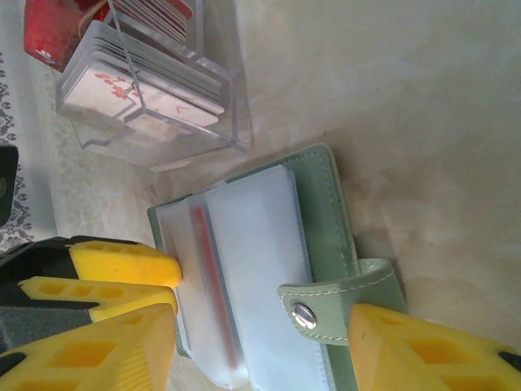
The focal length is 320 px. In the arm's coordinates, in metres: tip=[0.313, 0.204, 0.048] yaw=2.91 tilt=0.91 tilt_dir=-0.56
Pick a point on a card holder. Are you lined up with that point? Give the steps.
Card holder: at (346, 280)
Where the gripper would land if lowered straight down: (299, 302)
Offset right in the image: about 0.015 m
Offset up in the image: about 0.012 m
Image right, in the arm's axes = (cos(yaw), sin(yaw)) = (cos(2.91), sin(2.91)) = (-0.973, 0.230)
Image up, in the arm's axes = (-sin(yaw), cos(yaw)) = (-0.230, -0.973)
Move = offset right * image right + offset up * image up = 0.015 * (-0.973, 0.230) + 0.012 * (-0.230, -0.973) = (-0.017, -0.008) m
New position = tip + move = (0.313, 0.204) + (-0.017, -0.008) = (0.296, 0.196) m
Distance to move = sqrt((-0.017)^2 + (-0.008)^2) = 0.019 m
Lined up (within 0.02 m)? 0.019 < 0.02, so yes
